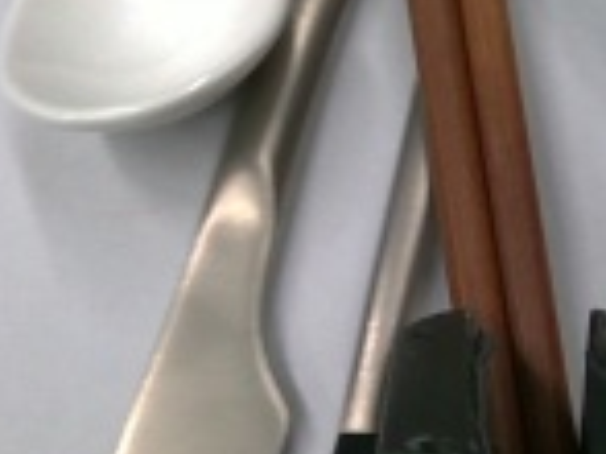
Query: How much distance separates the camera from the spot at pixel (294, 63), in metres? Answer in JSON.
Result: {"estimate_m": 0.139}
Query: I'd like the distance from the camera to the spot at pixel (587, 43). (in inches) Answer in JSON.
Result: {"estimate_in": 5.3}
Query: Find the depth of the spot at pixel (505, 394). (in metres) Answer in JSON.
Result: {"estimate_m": 0.091}
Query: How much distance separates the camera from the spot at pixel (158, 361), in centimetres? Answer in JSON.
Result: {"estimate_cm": 12.5}
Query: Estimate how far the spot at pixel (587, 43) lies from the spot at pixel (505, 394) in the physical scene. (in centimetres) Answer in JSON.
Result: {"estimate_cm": 6.7}
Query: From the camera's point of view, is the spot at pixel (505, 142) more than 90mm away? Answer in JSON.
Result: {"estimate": true}
